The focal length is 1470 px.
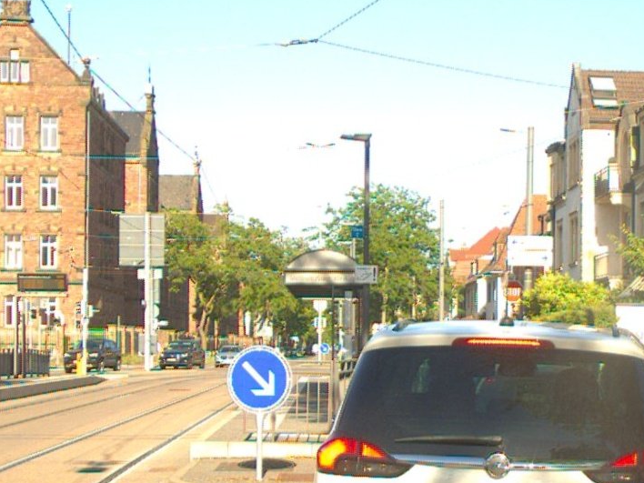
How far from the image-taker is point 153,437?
23.9 metres

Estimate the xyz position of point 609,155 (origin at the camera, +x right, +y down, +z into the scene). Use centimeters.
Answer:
(1317, -374, 6677)

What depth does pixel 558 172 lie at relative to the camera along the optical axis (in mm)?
74703

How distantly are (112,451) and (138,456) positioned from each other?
951 millimetres

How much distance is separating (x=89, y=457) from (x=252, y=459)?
3.14 metres

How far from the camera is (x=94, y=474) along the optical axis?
1729 cm

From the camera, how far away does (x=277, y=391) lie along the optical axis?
15.0 metres

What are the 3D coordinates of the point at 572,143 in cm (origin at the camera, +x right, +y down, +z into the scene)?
(1193, -448, 6962)

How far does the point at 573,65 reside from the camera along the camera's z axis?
2725 inches

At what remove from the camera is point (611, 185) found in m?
63.3

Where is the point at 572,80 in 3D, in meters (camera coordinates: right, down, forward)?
(11.87, -7.25, 69.42)

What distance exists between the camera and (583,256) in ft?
218

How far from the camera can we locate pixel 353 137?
25.5 m

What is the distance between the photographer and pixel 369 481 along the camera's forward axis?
20.6 ft
